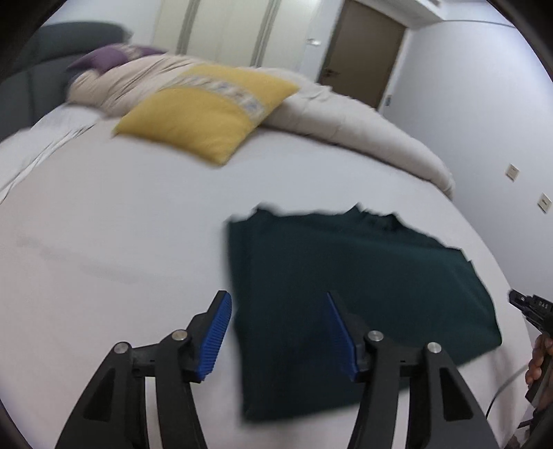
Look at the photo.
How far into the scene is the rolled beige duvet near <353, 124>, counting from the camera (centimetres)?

61.3 centimetres.

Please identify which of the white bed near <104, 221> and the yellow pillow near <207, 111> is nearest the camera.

The white bed is closer to the camera.

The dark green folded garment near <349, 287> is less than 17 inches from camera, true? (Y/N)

Y

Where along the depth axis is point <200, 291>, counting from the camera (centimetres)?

Depth: 20.2 centimetres.

